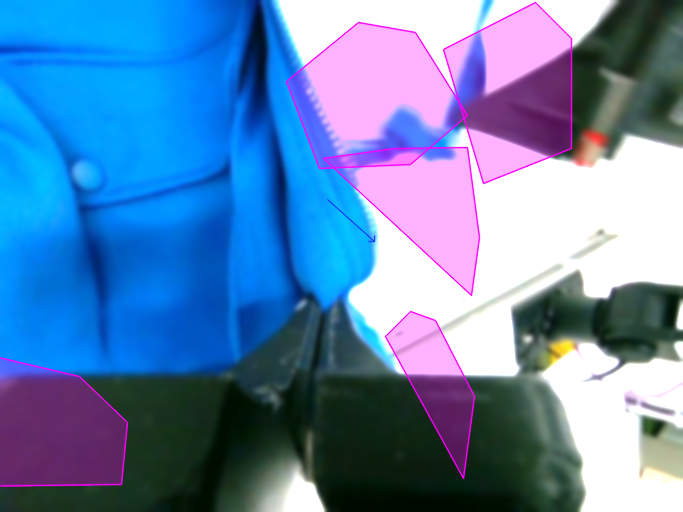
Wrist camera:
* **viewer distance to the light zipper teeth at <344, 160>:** 12.8 cm
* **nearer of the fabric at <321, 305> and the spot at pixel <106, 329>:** the fabric at <321, 305>
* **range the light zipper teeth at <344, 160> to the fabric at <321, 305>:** 4.5 cm
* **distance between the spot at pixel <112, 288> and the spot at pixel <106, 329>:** 2.1 cm
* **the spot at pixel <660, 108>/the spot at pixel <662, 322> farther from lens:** the spot at pixel <662, 322>
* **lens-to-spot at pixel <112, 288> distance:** 21.3 cm
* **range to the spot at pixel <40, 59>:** 18.2 cm
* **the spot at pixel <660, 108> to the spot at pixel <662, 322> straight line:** 32.4 cm
